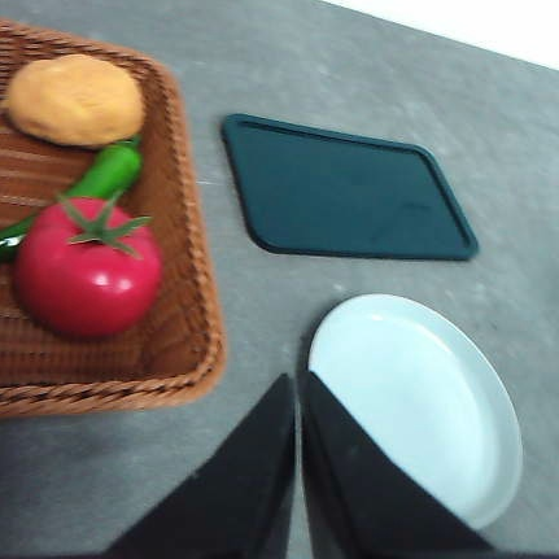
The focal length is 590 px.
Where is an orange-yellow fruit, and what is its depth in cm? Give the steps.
Location: (75, 100)
Edges: (69, 146), (79, 54)
Apparent size = √((79 − 69)² + (146 − 54)²) = 93 px
Actual size ≈ 6.4 cm
Distance from the camera = focal length × actual size / apparent size = 590 × 6.4 / 93 = 40.6 cm
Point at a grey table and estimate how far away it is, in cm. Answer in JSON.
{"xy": [549, 144], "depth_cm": 88.7}
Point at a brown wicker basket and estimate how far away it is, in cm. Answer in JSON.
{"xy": [191, 261], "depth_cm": 37.6}
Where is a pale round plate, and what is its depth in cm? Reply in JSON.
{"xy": [426, 404], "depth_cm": 46.9}
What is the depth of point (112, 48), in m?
0.454
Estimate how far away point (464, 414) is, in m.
0.481
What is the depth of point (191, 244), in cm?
38.1
